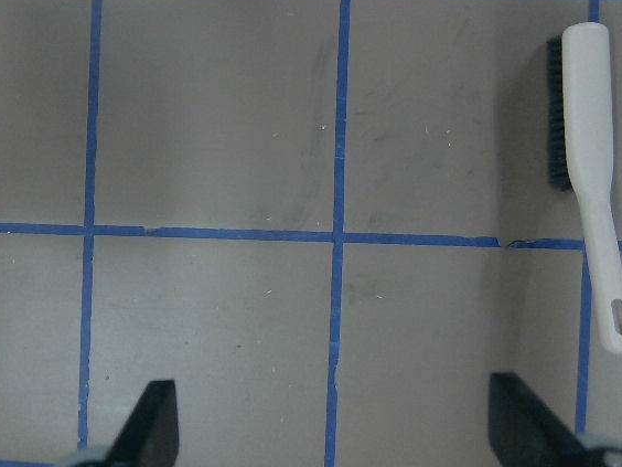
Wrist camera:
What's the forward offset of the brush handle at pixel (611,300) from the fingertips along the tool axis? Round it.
24 cm.

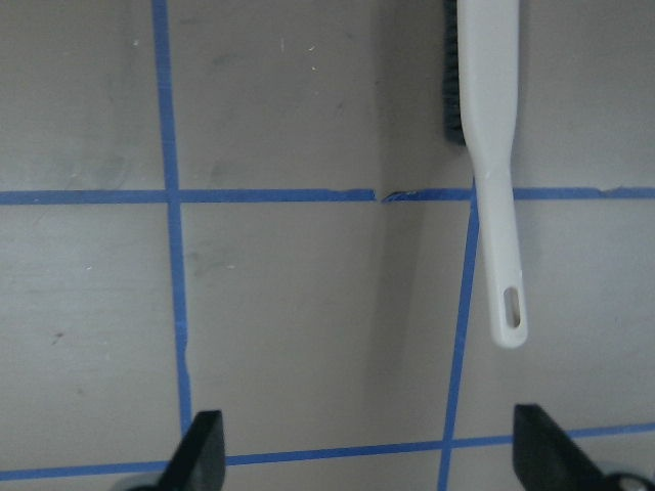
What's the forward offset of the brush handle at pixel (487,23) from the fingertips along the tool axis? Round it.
16 cm.

